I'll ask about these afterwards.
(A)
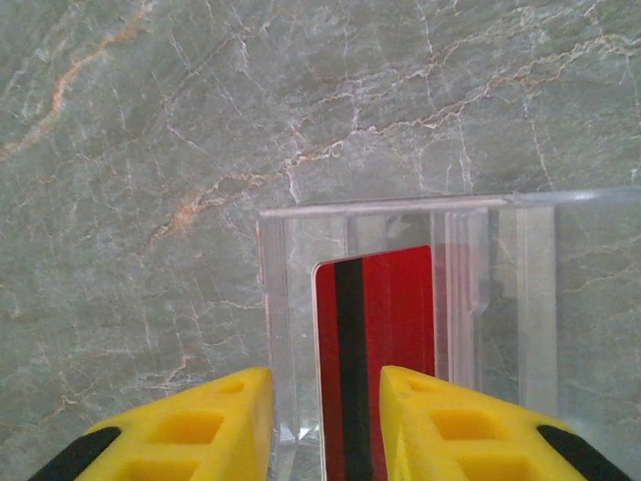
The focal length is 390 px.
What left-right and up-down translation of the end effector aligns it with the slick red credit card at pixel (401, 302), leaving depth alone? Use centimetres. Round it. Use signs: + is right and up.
(+2, +1)

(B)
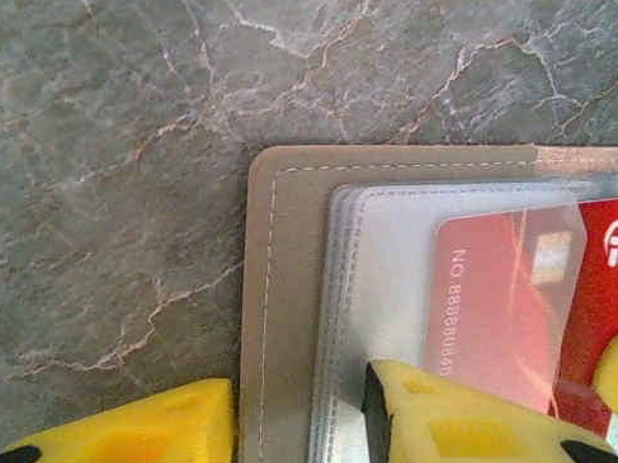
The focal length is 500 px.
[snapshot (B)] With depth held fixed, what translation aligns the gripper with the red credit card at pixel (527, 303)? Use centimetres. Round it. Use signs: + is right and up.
(+5, +1)

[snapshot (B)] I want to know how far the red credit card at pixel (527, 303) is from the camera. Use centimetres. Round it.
10

